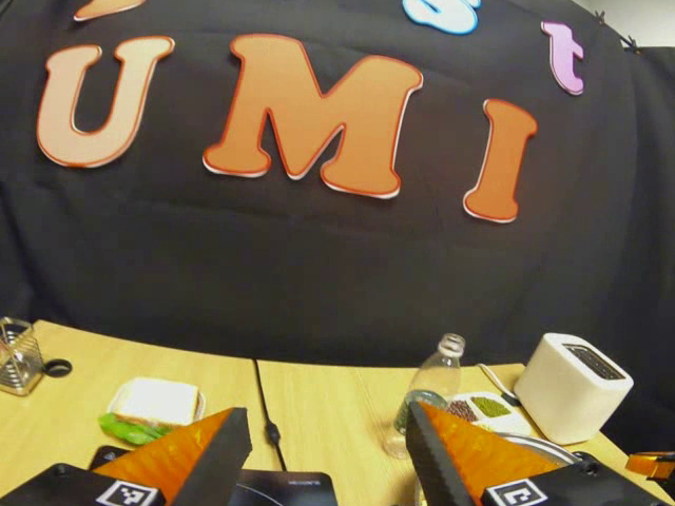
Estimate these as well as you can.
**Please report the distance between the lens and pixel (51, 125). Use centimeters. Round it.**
43cm

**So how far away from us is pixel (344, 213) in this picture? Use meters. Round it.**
0.60m

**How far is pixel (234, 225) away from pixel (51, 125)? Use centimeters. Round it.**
46cm

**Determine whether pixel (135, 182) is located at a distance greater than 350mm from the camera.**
Yep

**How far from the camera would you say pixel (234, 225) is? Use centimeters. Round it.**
57cm

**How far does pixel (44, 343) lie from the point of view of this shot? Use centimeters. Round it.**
44cm

